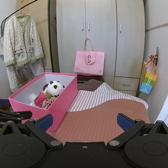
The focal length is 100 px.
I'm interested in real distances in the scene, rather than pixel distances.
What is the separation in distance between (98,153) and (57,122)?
30.9 cm

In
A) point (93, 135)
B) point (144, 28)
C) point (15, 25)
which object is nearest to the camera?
point (93, 135)

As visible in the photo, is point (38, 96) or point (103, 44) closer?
point (38, 96)

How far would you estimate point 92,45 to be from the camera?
106.7 cm

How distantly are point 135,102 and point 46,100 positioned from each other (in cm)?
42.6

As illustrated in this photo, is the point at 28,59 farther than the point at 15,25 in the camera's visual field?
Yes

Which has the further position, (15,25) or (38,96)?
(15,25)

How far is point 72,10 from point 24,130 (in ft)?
4.027

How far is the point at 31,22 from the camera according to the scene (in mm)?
965

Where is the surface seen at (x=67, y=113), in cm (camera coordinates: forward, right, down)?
(39.6, -6.8, 12.4)

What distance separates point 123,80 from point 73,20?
95.7cm

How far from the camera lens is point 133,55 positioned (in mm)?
1031

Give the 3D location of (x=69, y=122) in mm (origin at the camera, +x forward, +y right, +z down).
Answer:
(352, -54, 144)

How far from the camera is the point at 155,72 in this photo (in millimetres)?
682

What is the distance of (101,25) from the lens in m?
0.950

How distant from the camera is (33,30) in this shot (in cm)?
101.7

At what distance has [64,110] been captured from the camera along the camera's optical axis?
381 millimetres

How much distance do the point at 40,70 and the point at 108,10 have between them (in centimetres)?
120.3

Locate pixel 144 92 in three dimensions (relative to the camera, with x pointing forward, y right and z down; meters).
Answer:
(0.771, 0.547, 0.062)

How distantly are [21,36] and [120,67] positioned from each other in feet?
3.995

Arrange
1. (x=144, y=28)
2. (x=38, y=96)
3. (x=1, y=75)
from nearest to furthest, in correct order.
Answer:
1. (x=38, y=96)
2. (x=144, y=28)
3. (x=1, y=75)

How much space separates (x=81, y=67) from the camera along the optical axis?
41.64 inches

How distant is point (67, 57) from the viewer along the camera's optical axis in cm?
116.7
